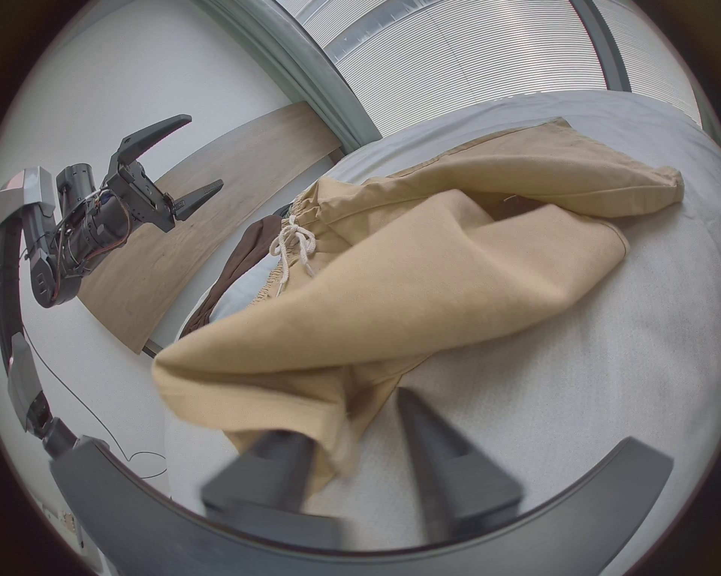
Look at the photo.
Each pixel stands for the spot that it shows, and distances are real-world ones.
<question>distance from pixel (262,285) to pixel (491,362)?</question>
<answer>273 millimetres.</answer>
<question>Report the depth value at pixel (394,114).</question>
<answer>837 millimetres.</answer>
<question>What is the distance between the camera and pixel (491,362)?</question>
<answer>74 millimetres.</answer>
<question>distance camera pixel (469,418)</question>
<answer>65 millimetres.</answer>
<question>Need depth of pixel (327,133) from the camera.</question>
<answer>985 millimetres.</answer>
<question>I want to know how far pixel (262,285) is from the camera.</question>
<answer>259 millimetres.</answer>
<question>what depth is pixel (477,143) at</question>
<answer>221 millimetres.</answer>
